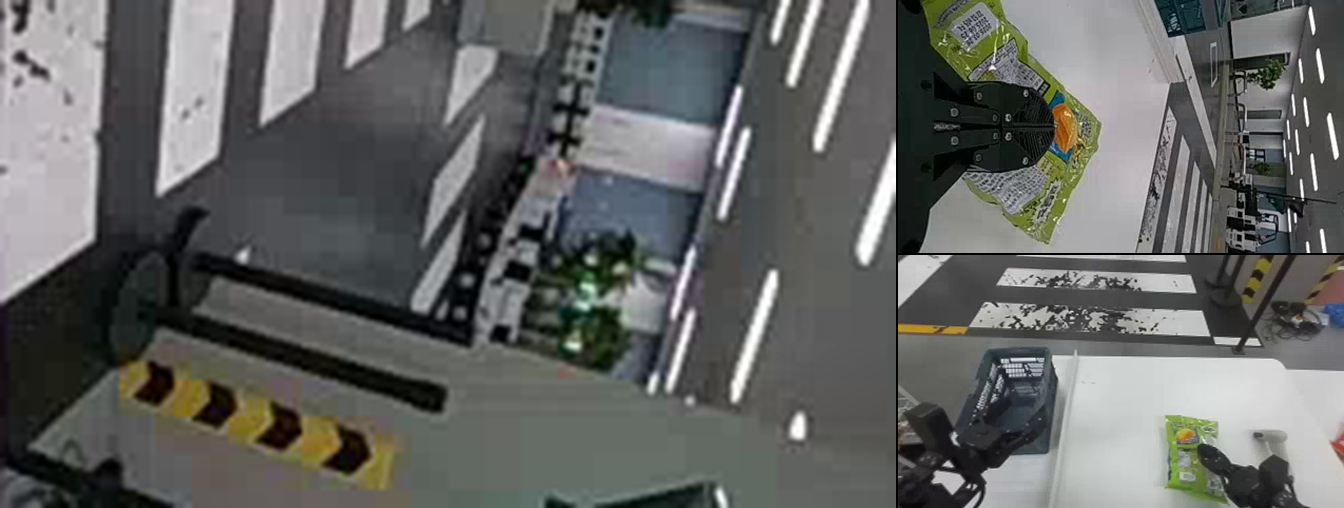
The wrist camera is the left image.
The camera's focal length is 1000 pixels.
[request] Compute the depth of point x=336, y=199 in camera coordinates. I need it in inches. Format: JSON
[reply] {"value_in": 178.6}
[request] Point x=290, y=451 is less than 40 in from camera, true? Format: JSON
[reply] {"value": false}
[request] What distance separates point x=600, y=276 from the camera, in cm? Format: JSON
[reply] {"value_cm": 1093.2}
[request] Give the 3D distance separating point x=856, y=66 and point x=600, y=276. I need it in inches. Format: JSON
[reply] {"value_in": 148.5}
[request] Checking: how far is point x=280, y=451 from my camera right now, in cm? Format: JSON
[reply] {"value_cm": 263.1}
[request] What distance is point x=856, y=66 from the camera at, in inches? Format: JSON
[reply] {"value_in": 307.7}
